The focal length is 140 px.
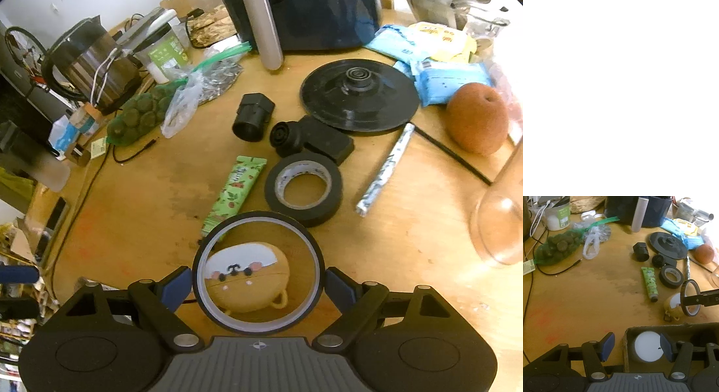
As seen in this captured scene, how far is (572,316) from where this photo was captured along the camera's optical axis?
0.28m

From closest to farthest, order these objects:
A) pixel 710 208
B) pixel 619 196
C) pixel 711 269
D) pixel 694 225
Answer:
pixel 619 196
pixel 711 269
pixel 694 225
pixel 710 208

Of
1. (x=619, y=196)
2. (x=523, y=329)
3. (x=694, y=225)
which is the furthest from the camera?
(x=694, y=225)

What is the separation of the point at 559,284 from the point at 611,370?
0.774 feet

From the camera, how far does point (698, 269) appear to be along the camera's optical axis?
16.86 inches

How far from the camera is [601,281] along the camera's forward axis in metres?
0.34

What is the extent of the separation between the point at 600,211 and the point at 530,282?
0.43 meters

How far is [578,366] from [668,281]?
302 millimetres

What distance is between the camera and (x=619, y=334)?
278 mm

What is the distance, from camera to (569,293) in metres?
0.31

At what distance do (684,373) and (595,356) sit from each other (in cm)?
5.5

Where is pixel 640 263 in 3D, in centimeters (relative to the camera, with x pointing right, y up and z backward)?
(5.8, 9.2, -39.3)

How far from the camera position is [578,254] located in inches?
14.89

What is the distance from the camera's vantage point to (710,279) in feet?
1.31

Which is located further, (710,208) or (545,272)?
(710,208)

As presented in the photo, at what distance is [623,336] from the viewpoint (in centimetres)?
27.6

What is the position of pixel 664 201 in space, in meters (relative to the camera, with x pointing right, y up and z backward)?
(0.145, 0.339, -0.387)

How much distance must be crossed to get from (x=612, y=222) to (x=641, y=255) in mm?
238

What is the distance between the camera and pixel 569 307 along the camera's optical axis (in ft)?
0.96

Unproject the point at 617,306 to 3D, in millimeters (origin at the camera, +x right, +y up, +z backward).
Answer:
(-9, -29, -311)

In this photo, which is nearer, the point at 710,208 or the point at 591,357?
the point at 591,357

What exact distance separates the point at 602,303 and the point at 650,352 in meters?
0.16

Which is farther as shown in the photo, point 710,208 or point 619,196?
point 710,208
